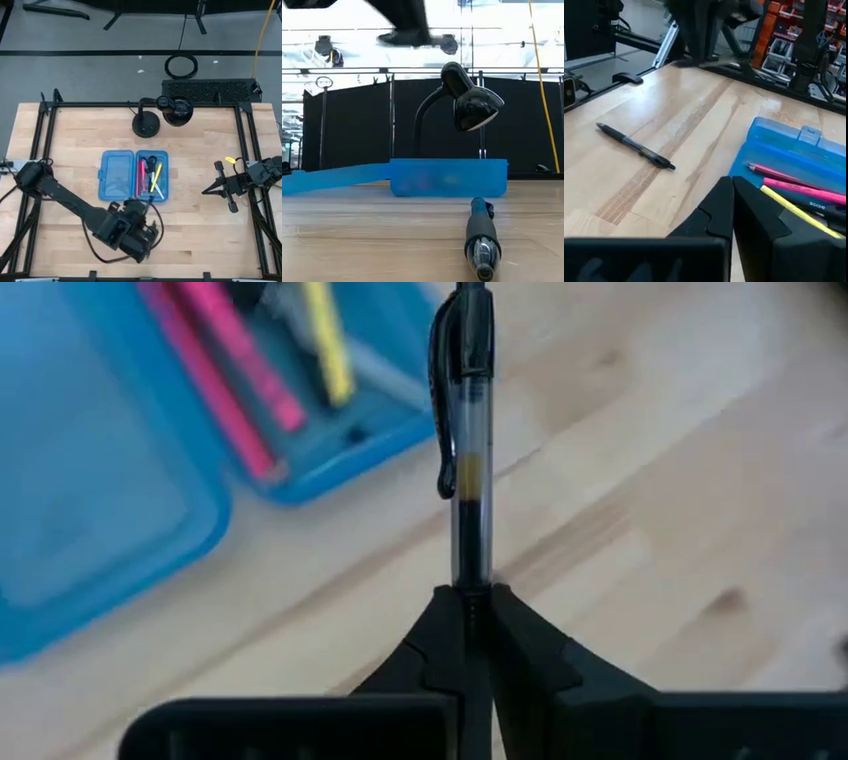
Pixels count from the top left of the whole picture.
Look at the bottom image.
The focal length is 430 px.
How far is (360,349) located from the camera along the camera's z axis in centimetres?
26.7

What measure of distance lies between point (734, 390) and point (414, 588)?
0.931ft

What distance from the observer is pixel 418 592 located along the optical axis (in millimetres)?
245

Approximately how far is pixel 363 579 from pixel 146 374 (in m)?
0.17

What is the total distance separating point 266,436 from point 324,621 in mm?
107

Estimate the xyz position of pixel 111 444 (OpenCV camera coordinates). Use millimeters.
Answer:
(-174, -45, 233)

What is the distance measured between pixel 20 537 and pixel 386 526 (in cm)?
18.7

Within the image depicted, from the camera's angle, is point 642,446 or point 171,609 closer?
point 171,609

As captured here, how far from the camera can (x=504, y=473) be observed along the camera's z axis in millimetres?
270

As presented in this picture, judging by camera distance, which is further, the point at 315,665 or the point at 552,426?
the point at 552,426

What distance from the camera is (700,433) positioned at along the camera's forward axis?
0.995 ft

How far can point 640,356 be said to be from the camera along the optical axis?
0.31m

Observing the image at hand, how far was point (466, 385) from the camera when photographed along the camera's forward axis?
9.0 centimetres

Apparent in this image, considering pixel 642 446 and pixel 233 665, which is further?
pixel 642 446

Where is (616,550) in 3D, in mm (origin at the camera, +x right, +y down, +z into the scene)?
(120, 15, 272)

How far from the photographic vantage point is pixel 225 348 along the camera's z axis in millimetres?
241

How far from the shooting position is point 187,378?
241mm
